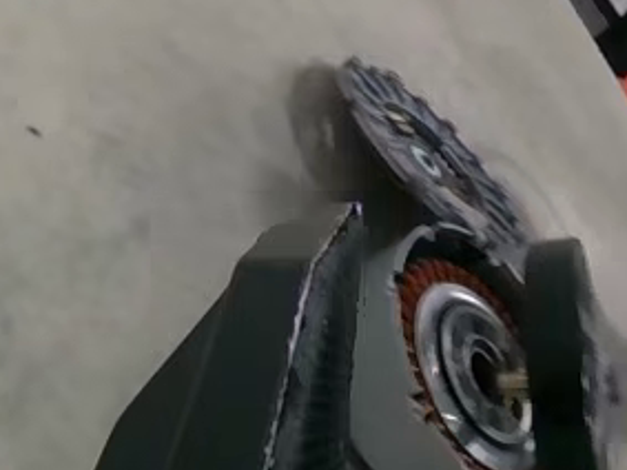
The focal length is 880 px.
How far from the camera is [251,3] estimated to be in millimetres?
284

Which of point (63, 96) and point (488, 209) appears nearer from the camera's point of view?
point (63, 96)

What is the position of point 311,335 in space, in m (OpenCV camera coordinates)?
(0.000, 0.009, 0.081)

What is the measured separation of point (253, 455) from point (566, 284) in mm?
187

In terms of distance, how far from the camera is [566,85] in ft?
1.730

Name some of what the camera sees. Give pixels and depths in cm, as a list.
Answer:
- motor housing (437, 353): 23.3 cm

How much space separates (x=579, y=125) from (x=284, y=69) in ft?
0.938

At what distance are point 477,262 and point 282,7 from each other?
0.111 m

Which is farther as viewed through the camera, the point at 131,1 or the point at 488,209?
the point at 488,209

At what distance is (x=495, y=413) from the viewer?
23.9 centimetres

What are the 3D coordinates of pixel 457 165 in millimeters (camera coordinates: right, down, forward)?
(52, -26, 311)

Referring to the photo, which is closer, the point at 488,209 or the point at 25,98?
the point at 25,98

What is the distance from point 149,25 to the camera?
24.0cm

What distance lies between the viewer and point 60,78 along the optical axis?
0.207m

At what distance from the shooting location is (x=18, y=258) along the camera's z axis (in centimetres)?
17.9

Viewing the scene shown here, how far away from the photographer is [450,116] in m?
0.367

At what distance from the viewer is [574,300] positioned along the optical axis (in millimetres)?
236

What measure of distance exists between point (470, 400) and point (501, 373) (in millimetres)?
21
